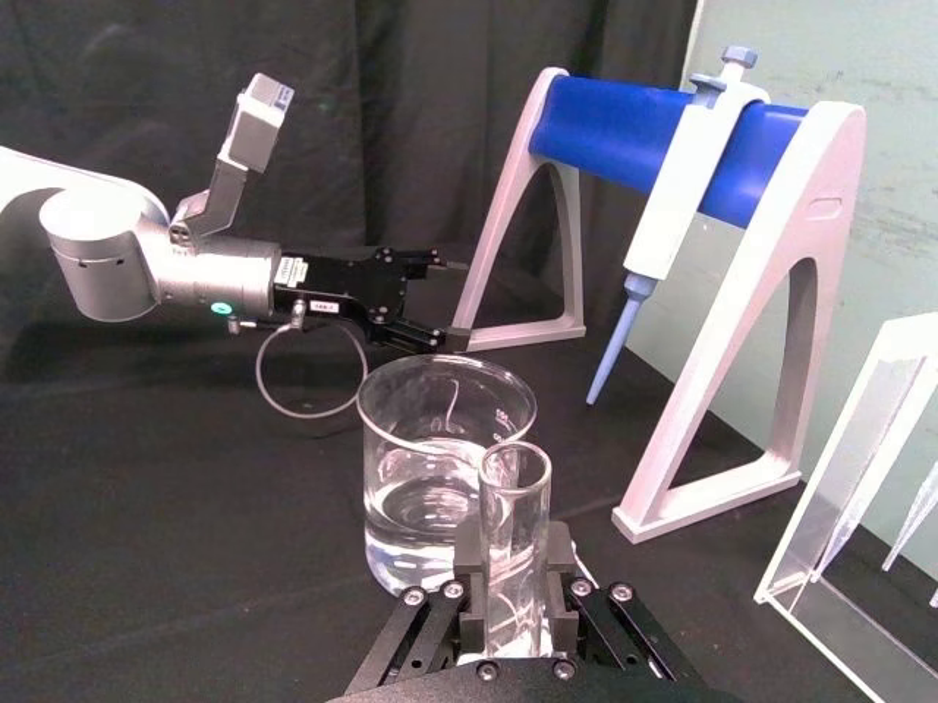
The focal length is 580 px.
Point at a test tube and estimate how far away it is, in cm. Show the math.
Location: (516, 467)
Endpoints: (482, 549), (545, 549)
Size in the image = 545 − 482 = 63 px
True size ≈ 1.5 cm
Distance from the camera = focal length × true size / size in the image = 580 × 1.5 / 63 = 13.8 cm
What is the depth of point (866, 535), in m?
0.416
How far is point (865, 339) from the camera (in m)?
0.706
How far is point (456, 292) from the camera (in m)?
0.759
